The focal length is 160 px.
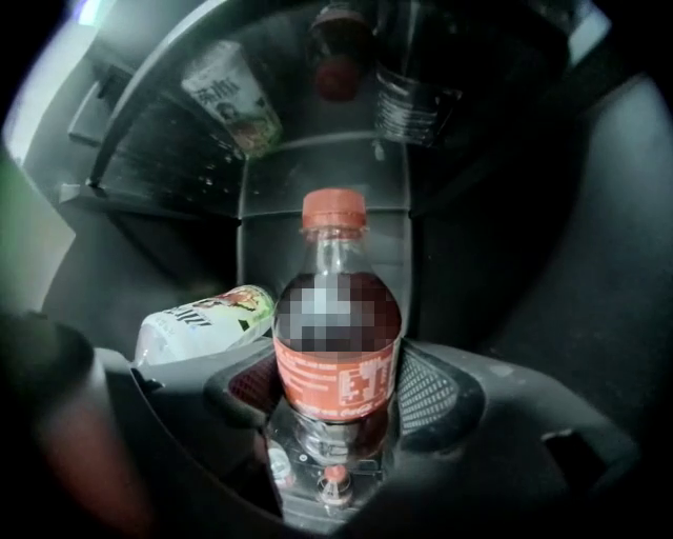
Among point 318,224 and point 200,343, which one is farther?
point 200,343

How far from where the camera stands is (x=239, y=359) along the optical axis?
0.070 metres

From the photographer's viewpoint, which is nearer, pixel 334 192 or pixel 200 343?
pixel 334 192

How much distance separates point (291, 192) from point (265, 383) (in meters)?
0.262

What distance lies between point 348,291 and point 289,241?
0.202m

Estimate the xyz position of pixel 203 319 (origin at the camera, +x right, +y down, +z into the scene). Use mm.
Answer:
(-147, 59, 138)

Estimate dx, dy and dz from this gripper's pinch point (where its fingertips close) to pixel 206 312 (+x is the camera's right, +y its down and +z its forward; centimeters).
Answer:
(-14.5, 0.1, 4.2)

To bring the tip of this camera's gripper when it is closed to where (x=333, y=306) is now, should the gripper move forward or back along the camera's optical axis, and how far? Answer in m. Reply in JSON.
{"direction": "back", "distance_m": 0.029}

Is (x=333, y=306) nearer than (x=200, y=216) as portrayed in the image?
Yes

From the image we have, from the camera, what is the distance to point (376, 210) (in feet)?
0.762

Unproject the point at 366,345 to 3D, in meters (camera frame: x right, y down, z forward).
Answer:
(0.014, 0.039, 0.072)

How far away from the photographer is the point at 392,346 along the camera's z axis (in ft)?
0.262

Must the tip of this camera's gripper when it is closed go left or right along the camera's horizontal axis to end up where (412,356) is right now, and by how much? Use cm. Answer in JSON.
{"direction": "right", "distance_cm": 5.1}

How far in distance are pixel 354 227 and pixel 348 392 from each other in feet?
0.291

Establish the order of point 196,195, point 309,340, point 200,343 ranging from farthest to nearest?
point 196,195, point 200,343, point 309,340

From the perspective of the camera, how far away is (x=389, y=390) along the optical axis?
0.273 feet

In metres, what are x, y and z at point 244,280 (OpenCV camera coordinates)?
(-0.177, 0.028, 0.273)

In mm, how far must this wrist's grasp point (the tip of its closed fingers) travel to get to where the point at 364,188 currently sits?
219

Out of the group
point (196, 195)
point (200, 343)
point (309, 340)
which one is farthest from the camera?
point (196, 195)

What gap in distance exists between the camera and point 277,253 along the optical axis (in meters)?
0.261

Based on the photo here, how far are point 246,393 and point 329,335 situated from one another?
55 millimetres

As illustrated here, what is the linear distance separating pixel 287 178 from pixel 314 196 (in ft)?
0.686

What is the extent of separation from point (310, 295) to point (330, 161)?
0.243m

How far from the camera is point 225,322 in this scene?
15.9 centimetres

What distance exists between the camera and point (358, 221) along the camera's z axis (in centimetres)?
8.7

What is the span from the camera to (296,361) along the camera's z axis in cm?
7.3

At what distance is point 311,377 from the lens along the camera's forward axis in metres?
0.071
